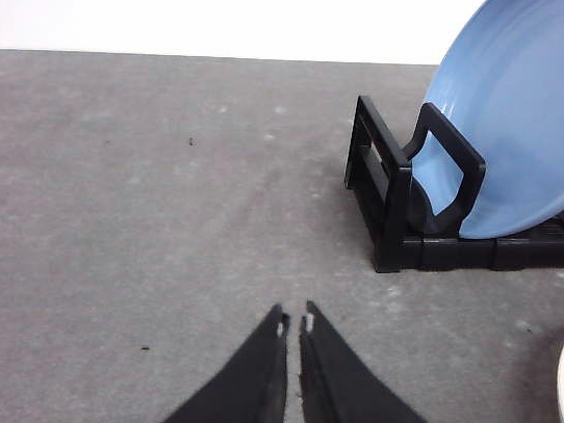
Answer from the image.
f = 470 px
1. Less than 19 cm from the camera: is that where the spot at 142,288 is? Return JSON.
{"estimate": false}
2. Next: the spot at 72,64 or the spot at 467,62, which is closer to the camera? Return JSON.
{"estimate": "spot at 467,62"}
3. Give the depth of the spot at 333,323 relative to the camera. (in centimetres) Return JSON.
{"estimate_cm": 27.5}
4. what is distance of the spot at 172,135 to the camera
(in centimetres) Return JSON.
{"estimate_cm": 46.9}
5. What's the 3D distance the spot at 164,58 to the spot at 72,64? (in centimetres) Return JSON.
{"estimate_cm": 12.0}
